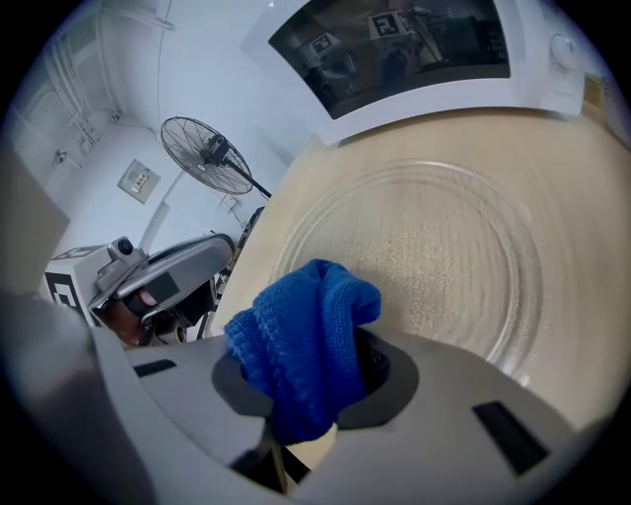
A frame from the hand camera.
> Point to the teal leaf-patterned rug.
can't see any teal leaf-patterned rug
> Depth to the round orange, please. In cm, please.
round orange not visible
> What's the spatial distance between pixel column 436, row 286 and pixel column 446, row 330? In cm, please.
2.9
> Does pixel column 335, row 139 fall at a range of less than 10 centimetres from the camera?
no
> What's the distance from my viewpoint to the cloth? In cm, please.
6.5
